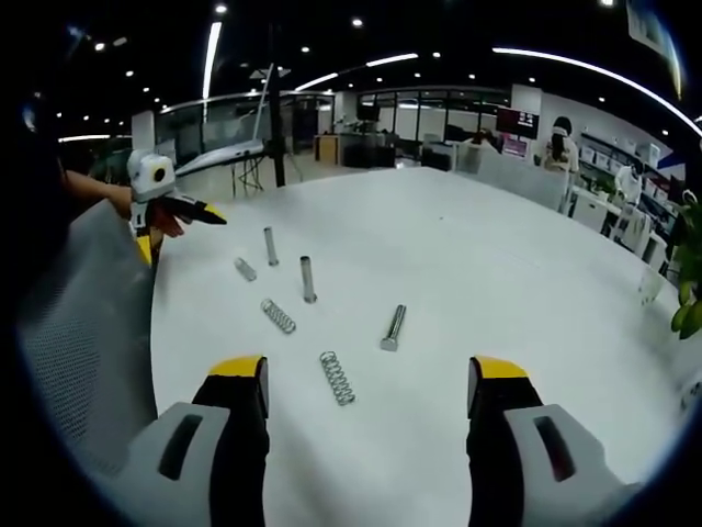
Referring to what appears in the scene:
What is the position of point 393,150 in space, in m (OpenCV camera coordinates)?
(0.782, -2.529, 4.955)

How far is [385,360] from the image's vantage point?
0.680ft

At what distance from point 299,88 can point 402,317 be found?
6.269m

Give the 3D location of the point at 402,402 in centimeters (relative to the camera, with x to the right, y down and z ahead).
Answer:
(3.6, 12.0, 16.8)

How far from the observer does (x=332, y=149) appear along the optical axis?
4916 mm

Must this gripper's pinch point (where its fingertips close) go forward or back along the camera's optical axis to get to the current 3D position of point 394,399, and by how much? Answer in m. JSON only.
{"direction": "forward", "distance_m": 0.046}

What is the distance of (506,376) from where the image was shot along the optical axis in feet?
0.206

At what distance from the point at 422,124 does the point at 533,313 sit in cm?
540.5

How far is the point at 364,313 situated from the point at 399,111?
578.9cm

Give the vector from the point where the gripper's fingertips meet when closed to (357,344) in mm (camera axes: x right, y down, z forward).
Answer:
(-7, 23, 99)

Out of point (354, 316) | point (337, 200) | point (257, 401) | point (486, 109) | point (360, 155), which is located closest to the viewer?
point (257, 401)

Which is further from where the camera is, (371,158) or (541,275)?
(371,158)

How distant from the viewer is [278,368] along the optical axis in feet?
0.635

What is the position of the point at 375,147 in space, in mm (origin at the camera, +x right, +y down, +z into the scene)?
(369, -2565, 4883)

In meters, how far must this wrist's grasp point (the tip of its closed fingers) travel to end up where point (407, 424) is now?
0.081

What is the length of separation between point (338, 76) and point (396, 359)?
6320mm

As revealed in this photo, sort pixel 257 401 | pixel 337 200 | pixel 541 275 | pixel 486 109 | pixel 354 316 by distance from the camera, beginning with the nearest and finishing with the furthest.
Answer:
pixel 257 401
pixel 354 316
pixel 541 275
pixel 337 200
pixel 486 109

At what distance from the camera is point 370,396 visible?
174mm

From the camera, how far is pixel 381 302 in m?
0.278

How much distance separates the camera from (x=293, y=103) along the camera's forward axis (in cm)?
458.4

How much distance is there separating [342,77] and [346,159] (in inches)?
91.10

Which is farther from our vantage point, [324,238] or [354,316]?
[324,238]

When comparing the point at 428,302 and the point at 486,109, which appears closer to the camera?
the point at 428,302

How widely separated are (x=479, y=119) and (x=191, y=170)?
4.945m

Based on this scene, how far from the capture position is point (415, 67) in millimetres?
3821

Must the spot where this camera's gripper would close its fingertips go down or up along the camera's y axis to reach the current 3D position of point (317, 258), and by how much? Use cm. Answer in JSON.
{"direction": "up", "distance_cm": 6.4}

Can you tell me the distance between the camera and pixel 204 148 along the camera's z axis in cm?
383.0
